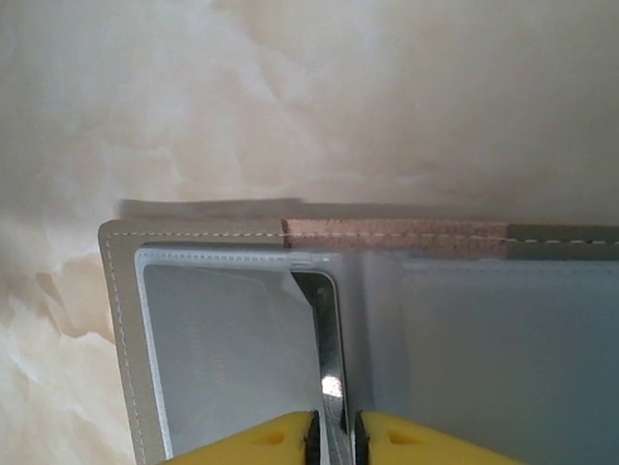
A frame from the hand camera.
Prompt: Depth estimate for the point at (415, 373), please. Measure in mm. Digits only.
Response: 91

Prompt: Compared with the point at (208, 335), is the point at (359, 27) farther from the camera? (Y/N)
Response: N

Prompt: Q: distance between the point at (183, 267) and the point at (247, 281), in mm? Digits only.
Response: 21

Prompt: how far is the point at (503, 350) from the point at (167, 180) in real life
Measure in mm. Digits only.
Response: 85

